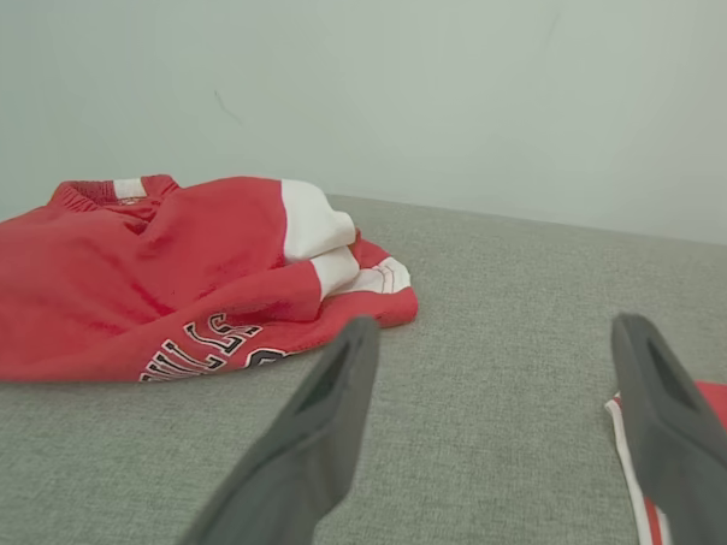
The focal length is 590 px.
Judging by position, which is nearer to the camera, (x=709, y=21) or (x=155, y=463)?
(x=155, y=463)

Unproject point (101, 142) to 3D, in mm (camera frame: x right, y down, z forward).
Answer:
(-266, -134, 690)

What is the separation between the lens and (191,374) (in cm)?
27.3

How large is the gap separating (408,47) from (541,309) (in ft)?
1.132

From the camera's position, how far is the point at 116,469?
0.784 feet

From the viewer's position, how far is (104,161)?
0.699 meters

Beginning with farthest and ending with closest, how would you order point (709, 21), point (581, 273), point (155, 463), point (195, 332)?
point (709, 21)
point (581, 273)
point (195, 332)
point (155, 463)

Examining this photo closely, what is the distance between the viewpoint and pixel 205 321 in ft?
0.886

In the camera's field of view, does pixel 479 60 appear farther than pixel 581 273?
Yes

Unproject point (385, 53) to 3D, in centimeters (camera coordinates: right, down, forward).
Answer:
(2.4, -20.4, 57.1)

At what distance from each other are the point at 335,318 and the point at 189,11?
0.435 meters

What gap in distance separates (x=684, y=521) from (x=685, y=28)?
0.545 meters

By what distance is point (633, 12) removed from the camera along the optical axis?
49.7 cm

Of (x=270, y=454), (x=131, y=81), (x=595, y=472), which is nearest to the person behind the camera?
(x=270, y=454)

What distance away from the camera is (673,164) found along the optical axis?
1.761 feet

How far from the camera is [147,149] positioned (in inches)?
26.79

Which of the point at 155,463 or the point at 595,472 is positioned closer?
the point at 595,472

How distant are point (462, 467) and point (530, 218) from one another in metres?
0.422

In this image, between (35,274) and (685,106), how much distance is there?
1.707ft

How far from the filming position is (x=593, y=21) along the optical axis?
1.669ft

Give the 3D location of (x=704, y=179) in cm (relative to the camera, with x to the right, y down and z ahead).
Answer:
(33.6, -9.5, 53.5)

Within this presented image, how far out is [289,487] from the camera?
0.076 m

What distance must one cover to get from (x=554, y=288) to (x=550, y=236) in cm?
8.1
